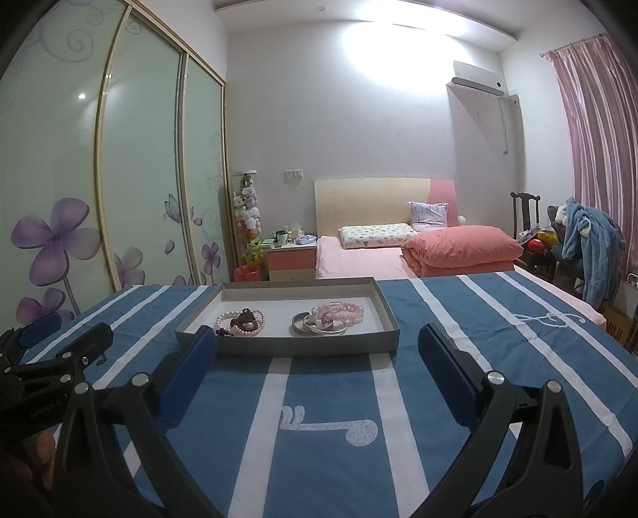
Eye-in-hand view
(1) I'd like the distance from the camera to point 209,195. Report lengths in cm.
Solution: 191.9 cm
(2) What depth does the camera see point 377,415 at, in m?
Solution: 0.207 m
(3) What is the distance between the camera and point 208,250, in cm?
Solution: 189.2 cm
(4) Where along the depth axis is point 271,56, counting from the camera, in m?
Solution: 1.928 m
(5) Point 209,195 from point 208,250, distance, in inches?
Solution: 18.9 in
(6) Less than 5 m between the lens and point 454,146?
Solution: Yes
